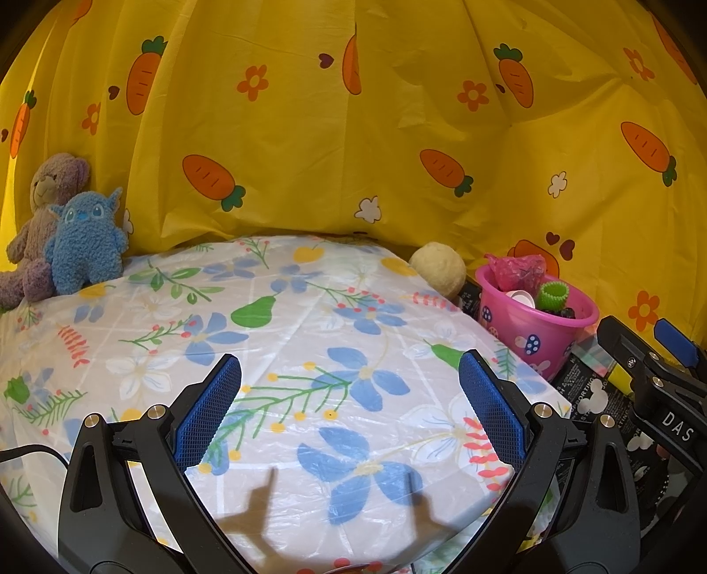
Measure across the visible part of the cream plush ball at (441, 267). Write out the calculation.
Real size ≈ 13.1 cm
Edges: (421, 247), (461, 287)
Size in the image = √((461 − 421)² + (287 − 247)²) = 57 px
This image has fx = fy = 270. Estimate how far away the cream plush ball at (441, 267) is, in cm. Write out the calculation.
Distance = focal length × real size / size in the image = 270 × 13.1 / 57 = 62.1 cm
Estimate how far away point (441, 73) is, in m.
0.47
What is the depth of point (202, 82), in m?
0.38
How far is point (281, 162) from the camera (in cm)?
48.4
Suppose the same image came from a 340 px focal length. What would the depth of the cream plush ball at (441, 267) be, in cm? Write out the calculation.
Distance = focal length × real size / size in the image = 340 × 13.1 / 57 = 78.1 cm
